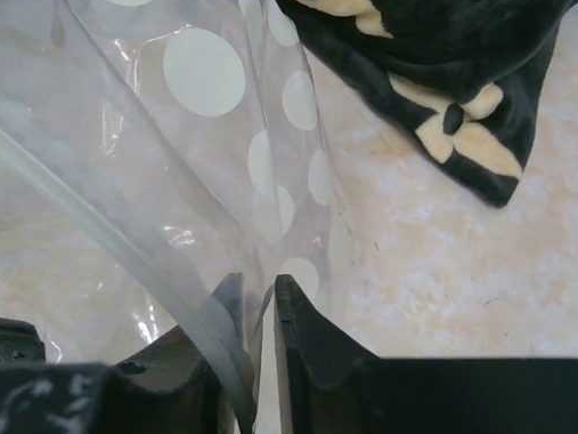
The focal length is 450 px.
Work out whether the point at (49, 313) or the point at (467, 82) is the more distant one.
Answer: The point at (467, 82) is the farther one.
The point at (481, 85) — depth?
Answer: It's about 36.5 cm away.
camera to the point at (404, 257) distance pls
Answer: The depth is 36.0 cm.
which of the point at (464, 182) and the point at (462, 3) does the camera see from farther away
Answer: The point at (464, 182) sits farther back.
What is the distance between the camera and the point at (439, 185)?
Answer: It's about 38.8 cm away.
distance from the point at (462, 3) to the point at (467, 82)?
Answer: Just about 6.5 cm.
